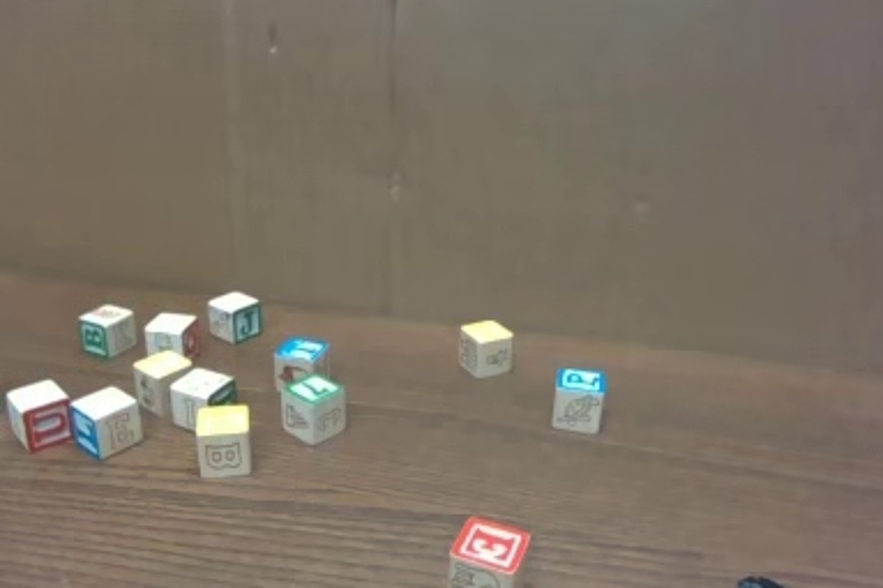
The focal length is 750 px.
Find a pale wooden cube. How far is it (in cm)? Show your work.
Position in the image: (489, 549)
Edge pixels: (450, 561), (518, 576)
Size in pixels = sqrt((518 - 450)^2 + (576 - 561)^2) = 70 px
True size: about 3.0 cm
Distance from the camera = focal length * true size / size in pixels = 750 * 3.0 / 70 = 32.1 cm
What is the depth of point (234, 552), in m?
0.378
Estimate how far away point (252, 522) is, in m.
0.401
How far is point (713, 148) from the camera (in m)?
0.532
